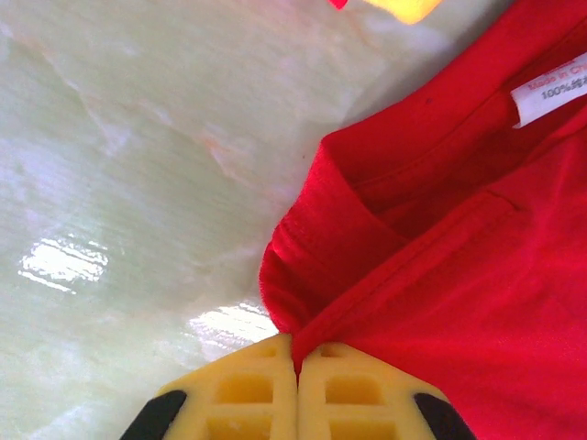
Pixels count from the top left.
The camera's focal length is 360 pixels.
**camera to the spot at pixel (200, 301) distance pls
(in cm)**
10.6 centimeters.

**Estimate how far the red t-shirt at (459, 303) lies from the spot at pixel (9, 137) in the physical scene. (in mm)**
125 millimeters.

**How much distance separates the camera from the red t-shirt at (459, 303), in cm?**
10.6 centimeters.

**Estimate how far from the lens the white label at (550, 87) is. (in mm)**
102 millimeters.

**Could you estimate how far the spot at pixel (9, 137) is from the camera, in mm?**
83 millimeters.

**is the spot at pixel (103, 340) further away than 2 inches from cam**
Yes.

